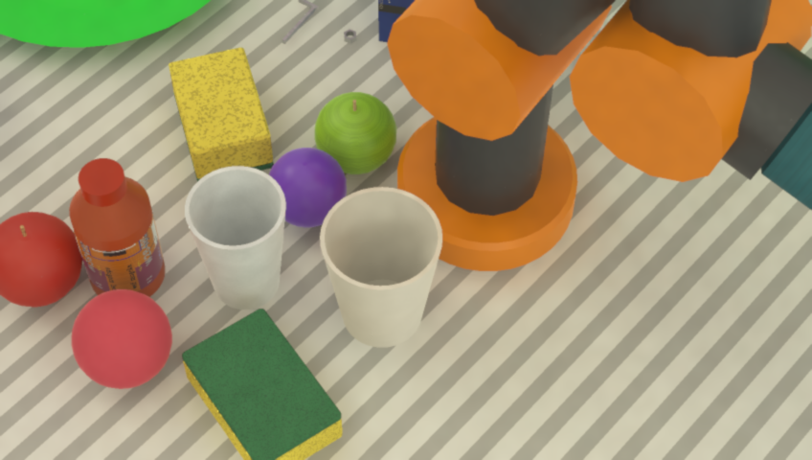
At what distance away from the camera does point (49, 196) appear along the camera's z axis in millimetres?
1139

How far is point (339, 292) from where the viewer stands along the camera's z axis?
1.019 metres

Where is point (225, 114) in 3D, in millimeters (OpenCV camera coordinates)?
(-133, -85, 1132)

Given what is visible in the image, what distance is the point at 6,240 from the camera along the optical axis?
104.7cm

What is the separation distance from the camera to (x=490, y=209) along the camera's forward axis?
1.084 m

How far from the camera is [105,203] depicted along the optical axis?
3.295 ft

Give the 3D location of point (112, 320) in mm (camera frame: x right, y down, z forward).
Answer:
(-191, 59, 1005)

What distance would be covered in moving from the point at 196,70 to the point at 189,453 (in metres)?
0.298

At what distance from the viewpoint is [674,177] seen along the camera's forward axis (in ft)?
2.932

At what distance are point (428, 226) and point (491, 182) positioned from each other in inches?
2.44

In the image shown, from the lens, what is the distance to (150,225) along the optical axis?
1042 millimetres

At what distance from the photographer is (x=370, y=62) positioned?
1211mm

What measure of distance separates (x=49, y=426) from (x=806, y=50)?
64.9 cm

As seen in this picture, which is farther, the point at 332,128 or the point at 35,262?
the point at 332,128

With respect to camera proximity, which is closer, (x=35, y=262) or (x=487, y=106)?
(x=487, y=106)

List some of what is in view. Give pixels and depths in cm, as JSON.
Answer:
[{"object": "bottle", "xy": [116, 230], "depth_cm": 101.7}, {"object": "cup", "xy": [238, 220], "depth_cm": 107.9}]

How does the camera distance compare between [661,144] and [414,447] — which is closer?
[661,144]

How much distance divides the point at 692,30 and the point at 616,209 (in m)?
0.327
